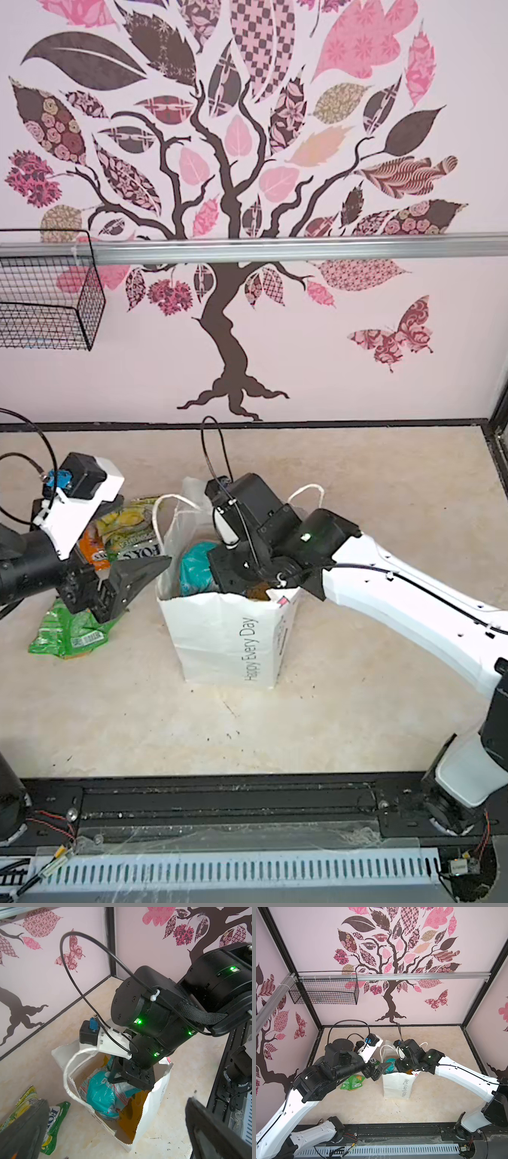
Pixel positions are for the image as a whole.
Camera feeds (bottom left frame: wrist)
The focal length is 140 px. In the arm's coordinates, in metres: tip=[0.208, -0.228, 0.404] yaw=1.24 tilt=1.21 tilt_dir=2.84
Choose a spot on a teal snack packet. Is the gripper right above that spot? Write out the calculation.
Teal snack packet: at (101, 1094)
Where the gripper would land: (124, 1151)
Gap right in the picture ≈ -0.041 m
Gap up in the picture ≈ 0.076 m
Picture right, in the arm's axes = (cos(yaw), sin(yaw)) = (cos(1.24), sin(1.24)) = (0.325, 0.946)
Picture up, in the arm's axes = (-sin(yaw), cos(yaw)) = (-0.946, 0.325)
Move = gap right × picture right + gap up × picture up = -0.041 × (0.325, 0.946) + 0.076 × (-0.946, 0.325) = (-0.085, -0.014) m
Goal = tip + move = (0.208, -0.228) + (-0.085, -0.014) = (0.123, -0.242) m
Distance to move = √((-0.085)² + (-0.014)²) = 0.086 m
Lined up (within 0.02 m)? 0.086 ≥ 0.02, so no
